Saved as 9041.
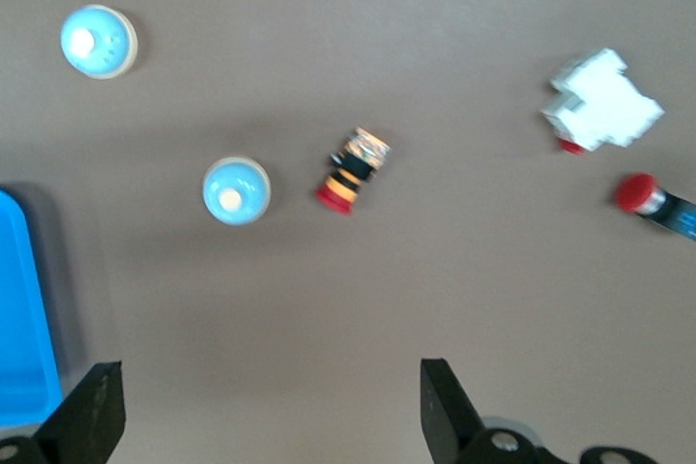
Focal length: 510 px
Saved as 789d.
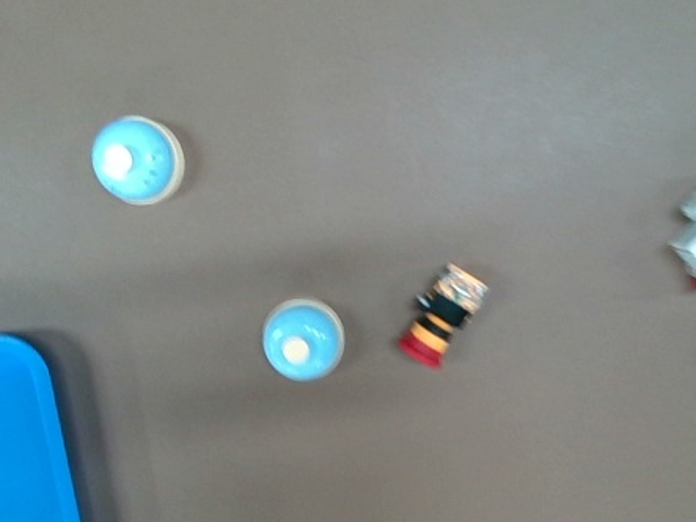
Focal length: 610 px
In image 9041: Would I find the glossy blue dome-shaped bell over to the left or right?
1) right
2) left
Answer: 2
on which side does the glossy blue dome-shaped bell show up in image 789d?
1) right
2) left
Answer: 2
